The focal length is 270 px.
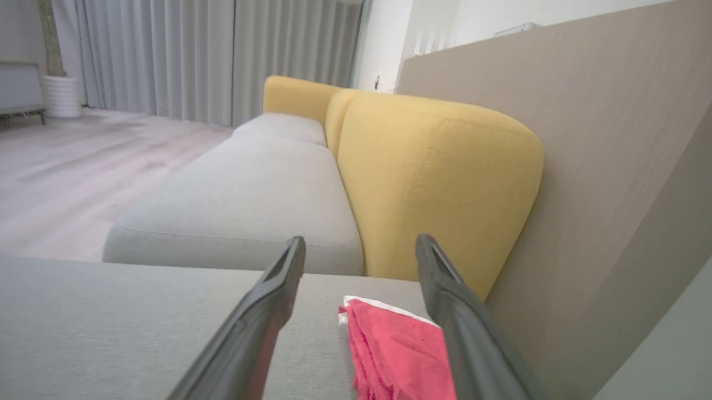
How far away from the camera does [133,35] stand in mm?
2930

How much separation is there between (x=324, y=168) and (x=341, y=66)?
9.246 feet

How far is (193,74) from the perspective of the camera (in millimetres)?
3170

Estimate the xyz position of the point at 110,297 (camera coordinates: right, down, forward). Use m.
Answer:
(-0.309, 0.095, 0.334)

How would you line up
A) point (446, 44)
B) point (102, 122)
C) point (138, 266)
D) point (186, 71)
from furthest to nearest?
point (186, 71) → point (102, 122) → point (446, 44) → point (138, 266)

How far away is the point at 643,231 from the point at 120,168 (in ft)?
7.618

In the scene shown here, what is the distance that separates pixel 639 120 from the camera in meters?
0.423

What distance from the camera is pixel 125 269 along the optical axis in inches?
15.79

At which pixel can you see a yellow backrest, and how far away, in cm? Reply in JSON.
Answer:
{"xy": [439, 183], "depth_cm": 53.3}

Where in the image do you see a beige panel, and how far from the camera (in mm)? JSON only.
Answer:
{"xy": [584, 166], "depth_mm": 506}

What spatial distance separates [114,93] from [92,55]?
1.370 feet

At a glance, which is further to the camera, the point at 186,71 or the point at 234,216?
the point at 186,71

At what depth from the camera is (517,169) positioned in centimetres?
53.8

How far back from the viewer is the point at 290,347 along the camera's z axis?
12.53 inches

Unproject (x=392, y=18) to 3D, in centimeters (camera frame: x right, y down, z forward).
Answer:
(25.5, -145.2, 191.8)

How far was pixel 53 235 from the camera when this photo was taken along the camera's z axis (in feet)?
3.220

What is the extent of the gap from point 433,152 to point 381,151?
22.1cm

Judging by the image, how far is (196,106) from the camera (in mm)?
3327

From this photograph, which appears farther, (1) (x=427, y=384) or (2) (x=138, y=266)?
(2) (x=138, y=266)
